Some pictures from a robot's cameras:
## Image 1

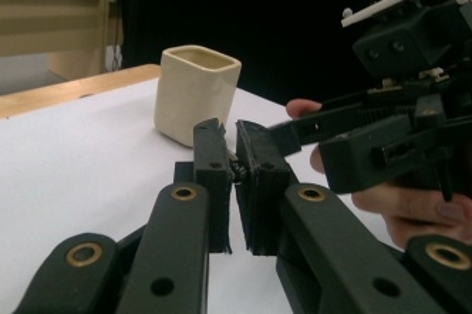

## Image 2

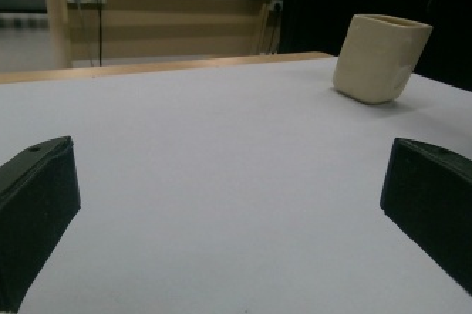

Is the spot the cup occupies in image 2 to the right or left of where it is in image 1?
right
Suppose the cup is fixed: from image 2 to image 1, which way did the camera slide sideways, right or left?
right
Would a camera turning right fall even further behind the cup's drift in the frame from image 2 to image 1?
yes
